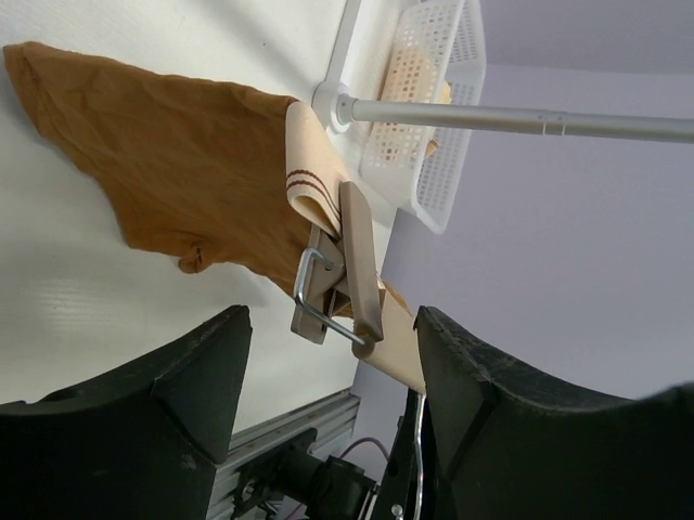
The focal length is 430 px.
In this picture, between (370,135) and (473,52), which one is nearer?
(370,135)

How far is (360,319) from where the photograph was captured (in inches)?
5.70

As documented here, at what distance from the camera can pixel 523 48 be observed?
2.545 ft

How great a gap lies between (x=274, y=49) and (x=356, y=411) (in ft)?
2.33

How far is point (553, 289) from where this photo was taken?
767mm

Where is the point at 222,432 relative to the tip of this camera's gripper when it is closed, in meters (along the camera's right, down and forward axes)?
(-0.030, 0.030, -0.032)

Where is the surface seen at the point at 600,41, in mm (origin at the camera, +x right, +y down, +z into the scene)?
(419, -376, 703)

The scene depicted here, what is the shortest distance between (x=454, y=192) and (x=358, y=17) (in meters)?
0.39

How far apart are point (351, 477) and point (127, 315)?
0.37 meters

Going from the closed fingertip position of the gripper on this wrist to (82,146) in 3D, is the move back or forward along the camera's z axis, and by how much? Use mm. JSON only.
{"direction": "forward", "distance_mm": 81}

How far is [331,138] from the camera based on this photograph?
0.51 m

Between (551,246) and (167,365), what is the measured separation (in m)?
0.80

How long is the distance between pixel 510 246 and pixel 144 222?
674 millimetres

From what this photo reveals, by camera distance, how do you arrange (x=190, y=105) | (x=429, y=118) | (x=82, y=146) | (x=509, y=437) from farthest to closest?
(x=429, y=118), (x=82, y=146), (x=190, y=105), (x=509, y=437)

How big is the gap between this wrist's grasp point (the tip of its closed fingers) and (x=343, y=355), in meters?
0.63

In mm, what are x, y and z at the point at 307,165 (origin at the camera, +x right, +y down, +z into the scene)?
(-13, -30, 126)

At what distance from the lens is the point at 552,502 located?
5.9 centimetres

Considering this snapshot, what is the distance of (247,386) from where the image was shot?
1.646ft

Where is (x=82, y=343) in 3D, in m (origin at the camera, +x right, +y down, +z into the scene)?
(-0.189, 0.055, 0.297)

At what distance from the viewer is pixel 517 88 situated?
2.713 ft

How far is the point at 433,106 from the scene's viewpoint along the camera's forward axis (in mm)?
450

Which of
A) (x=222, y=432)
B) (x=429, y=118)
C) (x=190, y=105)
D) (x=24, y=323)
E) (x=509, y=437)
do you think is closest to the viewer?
(x=509, y=437)

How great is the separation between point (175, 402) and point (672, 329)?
832mm

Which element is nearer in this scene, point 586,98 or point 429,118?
point 429,118

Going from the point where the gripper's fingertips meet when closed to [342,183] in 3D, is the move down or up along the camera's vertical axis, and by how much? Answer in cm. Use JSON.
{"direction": "up", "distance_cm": 4.5}

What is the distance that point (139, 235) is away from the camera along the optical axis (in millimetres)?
310

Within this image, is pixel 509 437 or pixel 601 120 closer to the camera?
pixel 509 437
